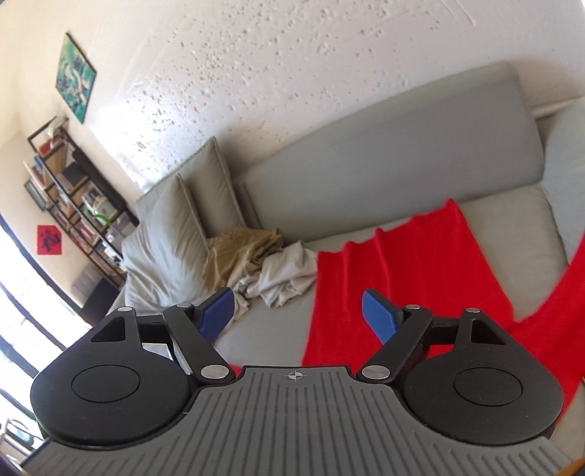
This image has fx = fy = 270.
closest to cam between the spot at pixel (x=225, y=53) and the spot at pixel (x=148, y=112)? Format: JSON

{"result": "spot at pixel (x=225, y=53)"}

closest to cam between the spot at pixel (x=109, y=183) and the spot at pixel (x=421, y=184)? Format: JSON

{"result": "spot at pixel (x=421, y=184)"}

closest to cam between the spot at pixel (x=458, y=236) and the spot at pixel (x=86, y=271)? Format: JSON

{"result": "spot at pixel (x=458, y=236)"}

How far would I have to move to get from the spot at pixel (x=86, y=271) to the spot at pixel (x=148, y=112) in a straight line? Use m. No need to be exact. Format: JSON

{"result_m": 2.44}

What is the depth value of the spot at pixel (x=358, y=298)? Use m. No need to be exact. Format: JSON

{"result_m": 0.52}

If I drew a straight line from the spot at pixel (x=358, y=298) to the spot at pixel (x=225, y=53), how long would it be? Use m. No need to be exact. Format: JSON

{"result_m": 0.78}

